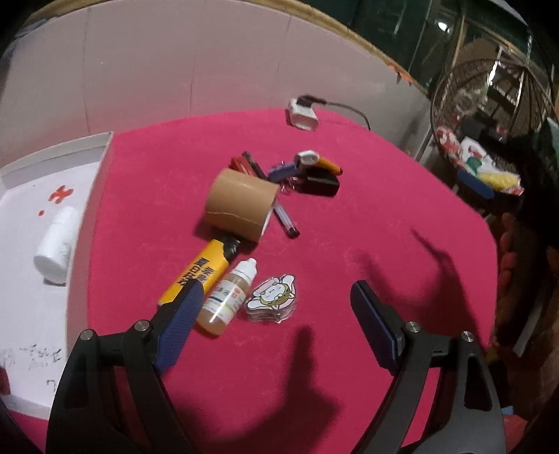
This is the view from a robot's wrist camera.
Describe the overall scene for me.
A bright pink surface holds a loose group of small items, including a tan rounded block, a yellow and black item and some pens. A white tray sits on the left, and a wire basket with things in it is in the background on the right. Two black gripper fingers reach in from the bottom.
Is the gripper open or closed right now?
The gripper is open, with a gap between its two black fingers.
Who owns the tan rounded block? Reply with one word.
Unknown
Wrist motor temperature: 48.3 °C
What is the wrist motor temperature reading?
The wrist motor temperature reads 48.3 °C.
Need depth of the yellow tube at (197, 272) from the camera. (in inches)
The yellow tube at (197, 272) sits about 5.6 inches away.
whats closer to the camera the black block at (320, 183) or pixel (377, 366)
Pixel (377, 366), it seems.
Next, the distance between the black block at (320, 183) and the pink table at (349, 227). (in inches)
It's about 2.4 inches.
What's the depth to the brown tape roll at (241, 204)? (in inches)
It's 6.4 inches away.
